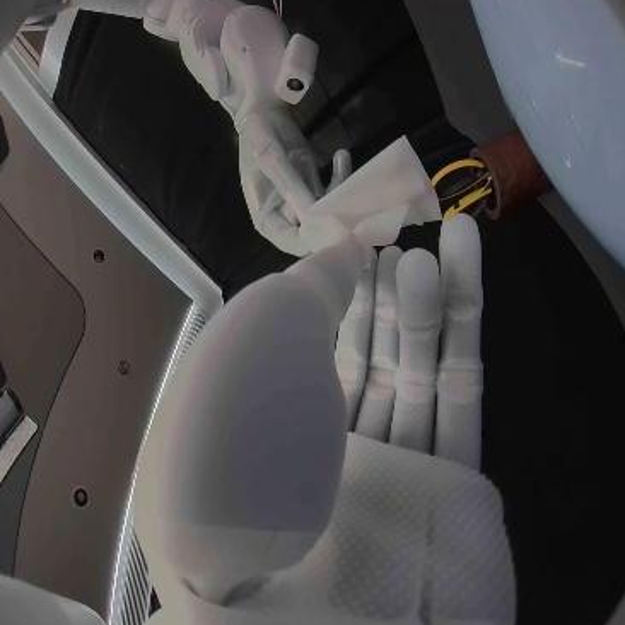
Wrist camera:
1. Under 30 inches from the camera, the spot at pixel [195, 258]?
no
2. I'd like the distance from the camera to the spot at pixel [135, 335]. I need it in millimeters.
1072 millimeters
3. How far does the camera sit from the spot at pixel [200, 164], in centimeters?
104.0 centimeters
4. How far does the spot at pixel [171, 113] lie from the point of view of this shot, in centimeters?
84.5 centimeters
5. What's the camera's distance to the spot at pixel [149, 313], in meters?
1.163 meters
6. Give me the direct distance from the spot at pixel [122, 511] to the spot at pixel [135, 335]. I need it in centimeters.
79.0 centimeters
